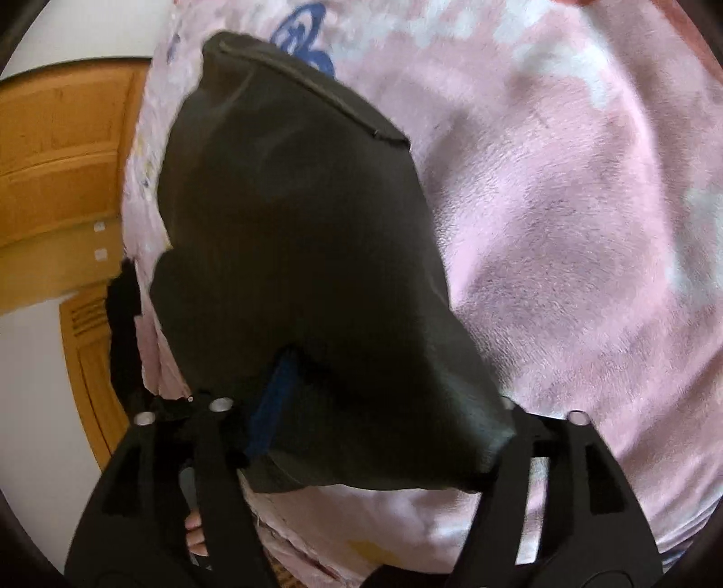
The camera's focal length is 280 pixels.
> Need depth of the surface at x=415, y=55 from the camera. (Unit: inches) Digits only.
4.0
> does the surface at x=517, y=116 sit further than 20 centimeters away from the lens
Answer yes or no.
No
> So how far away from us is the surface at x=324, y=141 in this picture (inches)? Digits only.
4.9
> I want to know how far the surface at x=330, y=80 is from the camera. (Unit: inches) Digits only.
5.2
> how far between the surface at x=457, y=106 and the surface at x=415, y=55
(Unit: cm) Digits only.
3.9
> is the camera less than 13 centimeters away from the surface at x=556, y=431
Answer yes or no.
Yes
